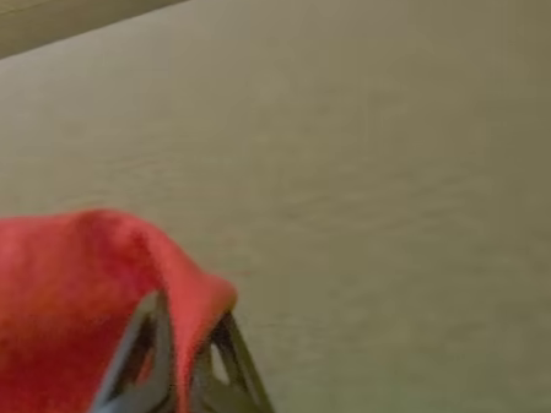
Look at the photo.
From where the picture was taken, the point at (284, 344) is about 185 millimeters away.
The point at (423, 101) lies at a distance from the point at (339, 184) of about 57 millimeters.
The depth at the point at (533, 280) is 195 millimeters.
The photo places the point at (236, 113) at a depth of 267 millimeters.
